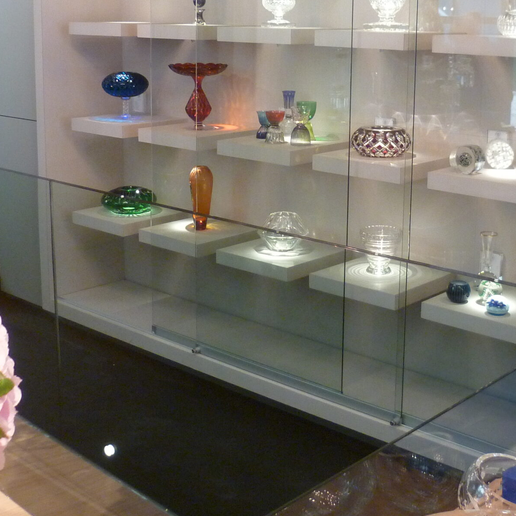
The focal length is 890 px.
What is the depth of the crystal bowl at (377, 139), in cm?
347.9
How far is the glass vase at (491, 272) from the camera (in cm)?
319.7
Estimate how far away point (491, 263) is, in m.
3.15
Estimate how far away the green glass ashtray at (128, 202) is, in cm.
449.5
